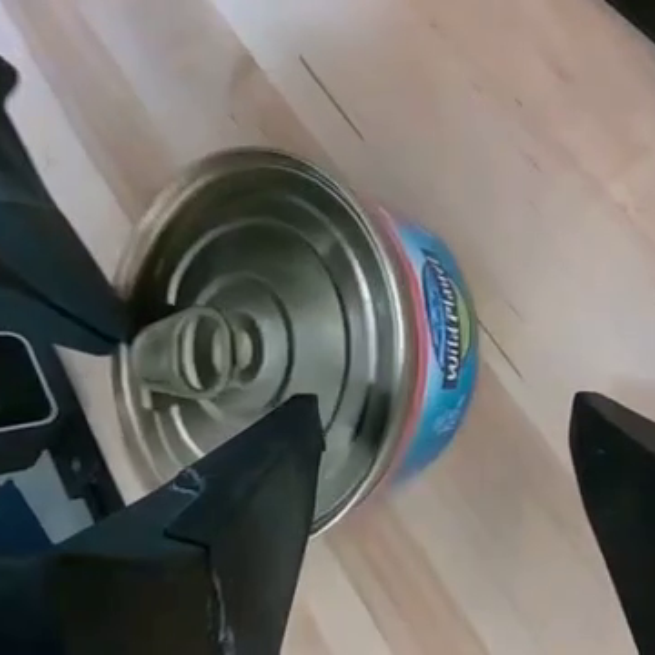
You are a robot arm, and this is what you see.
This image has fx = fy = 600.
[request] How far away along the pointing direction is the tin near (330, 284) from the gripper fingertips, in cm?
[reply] around 1.3cm
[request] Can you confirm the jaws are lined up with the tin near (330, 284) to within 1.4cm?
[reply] no
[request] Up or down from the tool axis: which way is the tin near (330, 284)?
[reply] up
